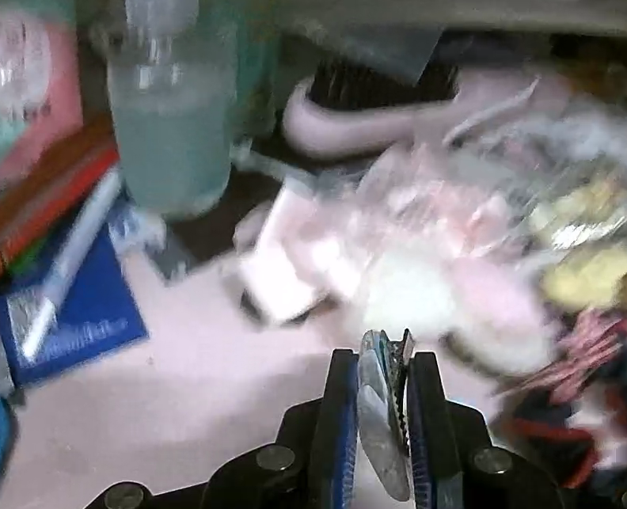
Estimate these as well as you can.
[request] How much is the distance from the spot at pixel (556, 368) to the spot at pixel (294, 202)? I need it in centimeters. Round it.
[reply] 11
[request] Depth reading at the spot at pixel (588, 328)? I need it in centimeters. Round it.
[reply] 15
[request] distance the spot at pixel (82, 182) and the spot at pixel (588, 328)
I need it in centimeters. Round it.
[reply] 21
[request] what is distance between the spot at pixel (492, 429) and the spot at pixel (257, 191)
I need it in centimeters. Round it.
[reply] 14
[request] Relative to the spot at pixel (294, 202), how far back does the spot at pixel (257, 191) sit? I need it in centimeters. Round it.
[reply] 5
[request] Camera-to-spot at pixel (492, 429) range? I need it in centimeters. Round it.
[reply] 15
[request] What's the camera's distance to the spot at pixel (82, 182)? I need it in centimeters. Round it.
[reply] 20
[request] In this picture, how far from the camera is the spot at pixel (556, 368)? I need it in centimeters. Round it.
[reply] 15
